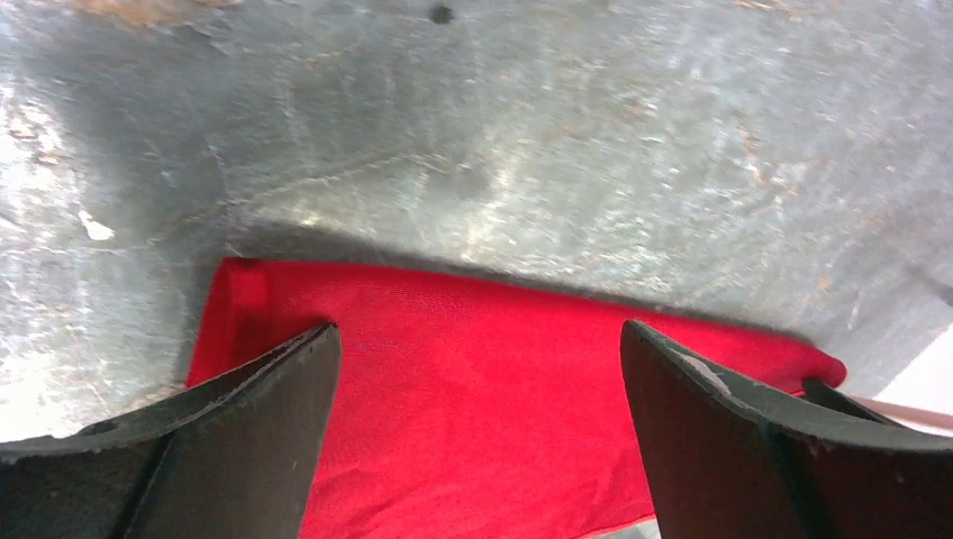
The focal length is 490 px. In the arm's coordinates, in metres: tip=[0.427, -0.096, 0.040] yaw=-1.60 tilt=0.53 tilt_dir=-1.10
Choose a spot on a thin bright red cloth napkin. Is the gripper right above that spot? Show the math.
Thin bright red cloth napkin: at (481, 446)
Where the gripper would land: (446, 289)
Error right in the picture ≈ 0.015 m
Error up in the picture ≈ -0.109 m
Picture right, in the arm's axes = (cos(yaw), sin(yaw)) = (cos(-1.60), sin(-1.60)) = (-0.029, -1.000)
Picture up, in the arm's axes = (-sin(yaw), cos(yaw)) = (1.000, -0.029)
Move = error right × picture right + error up × picture up = 0.015 × (-0.029, -1.000) + (-0.109) × (1.000, -0.029) = (-0.109, -0.012) m
Goal = tip + move = (0.427, -0.096) + (-0.109, -0.012) = (0.318, -0.108) m
Distance to move = √((-0.109)² + (-0.012)²) = 0.110 m
Lined up (within 0.02 m)? 0.110 ≥ 0.02, so no
